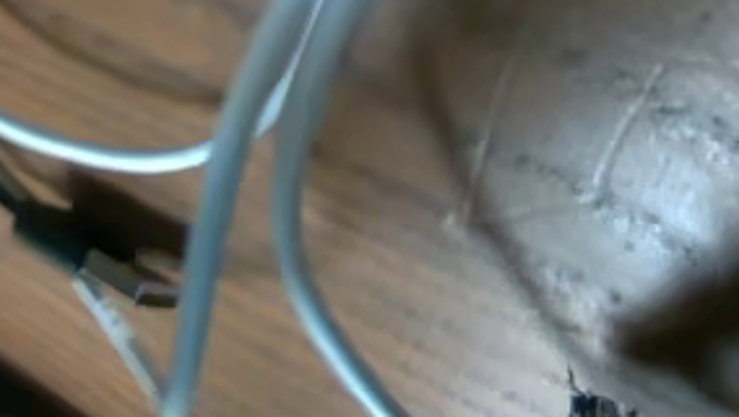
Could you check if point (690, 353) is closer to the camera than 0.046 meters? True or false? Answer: false
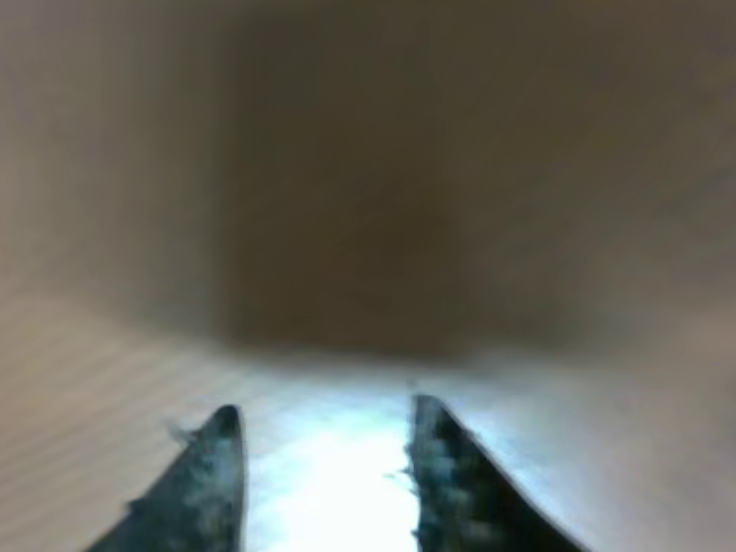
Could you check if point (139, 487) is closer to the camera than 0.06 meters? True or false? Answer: false
